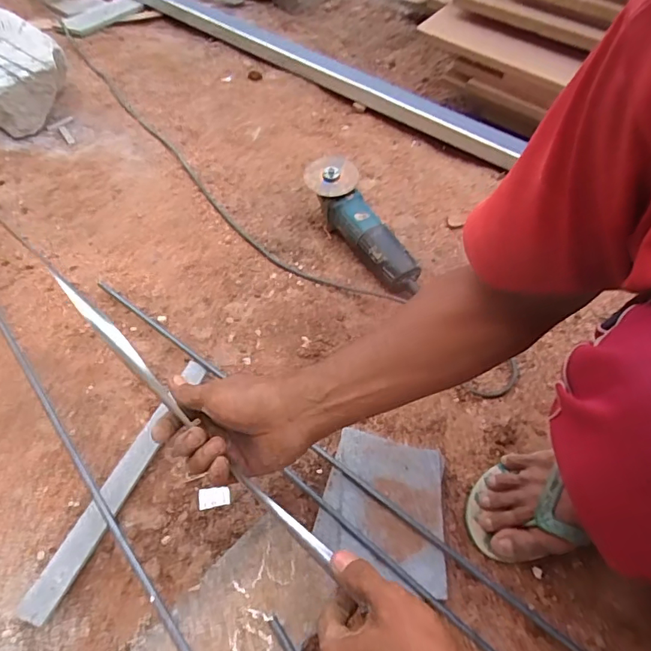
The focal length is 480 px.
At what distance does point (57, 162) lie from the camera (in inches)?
33.78

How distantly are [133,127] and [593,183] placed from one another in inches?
36.87

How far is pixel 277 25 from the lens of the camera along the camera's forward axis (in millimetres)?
1357

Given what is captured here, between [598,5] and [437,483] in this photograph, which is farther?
[598,5]

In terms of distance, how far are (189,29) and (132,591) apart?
1.31 meters

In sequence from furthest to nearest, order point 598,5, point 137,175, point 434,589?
1. point 598,5
2. point 137,175
3. point 434,589

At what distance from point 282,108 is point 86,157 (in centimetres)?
43.3

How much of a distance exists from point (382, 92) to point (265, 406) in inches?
37.81

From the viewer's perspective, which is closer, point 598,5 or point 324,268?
point 324,268

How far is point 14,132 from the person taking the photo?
885mm

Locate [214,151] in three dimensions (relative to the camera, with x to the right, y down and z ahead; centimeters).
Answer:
(-21.9, -34.4, 94.5)

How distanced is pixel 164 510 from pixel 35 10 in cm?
138.0

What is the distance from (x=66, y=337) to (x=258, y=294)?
265 millimetres

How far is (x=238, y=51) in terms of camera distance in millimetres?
1165

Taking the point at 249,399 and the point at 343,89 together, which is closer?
the point at 249,399

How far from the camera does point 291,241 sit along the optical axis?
81.3 cm

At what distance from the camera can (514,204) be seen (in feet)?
1.10

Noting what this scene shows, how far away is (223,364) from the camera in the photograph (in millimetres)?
634

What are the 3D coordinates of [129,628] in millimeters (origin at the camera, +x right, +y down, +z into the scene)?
(-191, 294, 462)

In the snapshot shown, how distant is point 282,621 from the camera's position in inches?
16.14

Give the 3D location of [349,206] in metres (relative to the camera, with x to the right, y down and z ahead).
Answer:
(0.039, -0.195, 0.781)

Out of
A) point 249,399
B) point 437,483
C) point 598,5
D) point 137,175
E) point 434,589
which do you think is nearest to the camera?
point 249,399

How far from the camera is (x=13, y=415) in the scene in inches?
21.92
